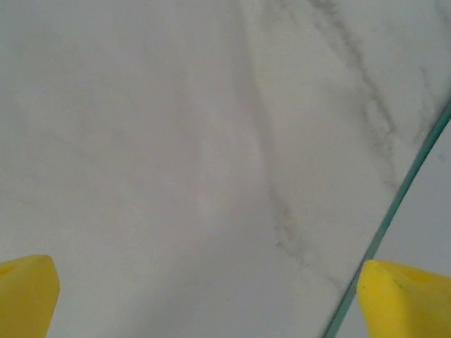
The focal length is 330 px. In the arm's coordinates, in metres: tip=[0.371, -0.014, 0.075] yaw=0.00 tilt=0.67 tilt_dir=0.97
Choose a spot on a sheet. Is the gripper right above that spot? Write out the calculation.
Sheet: at (448, 184)
Going straight down, the gripper lands at: (152, 238)
Gap right in the picture ≈ 0.217 m
Gap up in the picture ≈ 0.028 m
Picture right, in the arm's axes = (cos(yaw), sin(yaw)) = (cos(0.00), sin(0.00)) = (1.000, 0.000)
Picture up, in the arm's axes = (-sin(yaw), cos(yaw)) = (0.000, 1.000)
Move = gap right × picture right + gap up × picture up = 0.217 × (1.000, 0.000) + 0.028 × (0.000, 1.000) = (0.217, 0.028) m
Goal = tip + move = (0.371, -0.014) + (0.217, 0.028) = (0.588, 0.014) m
Distance to move = √(0.217² + 0.028²) = 0.219 m
Lined up (within 0.02 m)? 0.219 ≥ 0.02, so no
